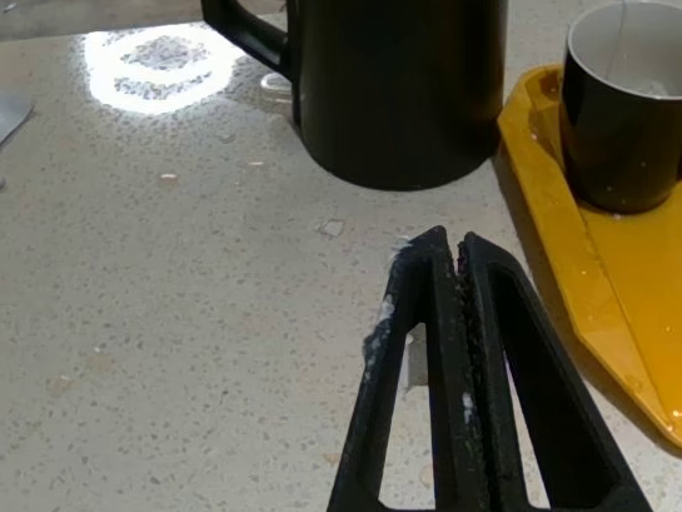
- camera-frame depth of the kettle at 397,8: 16 in.
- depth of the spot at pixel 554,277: 17 in.
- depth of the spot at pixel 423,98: 18 in.
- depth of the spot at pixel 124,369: 17 in.
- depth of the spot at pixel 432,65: 17 in.
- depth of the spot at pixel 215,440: 15 in.
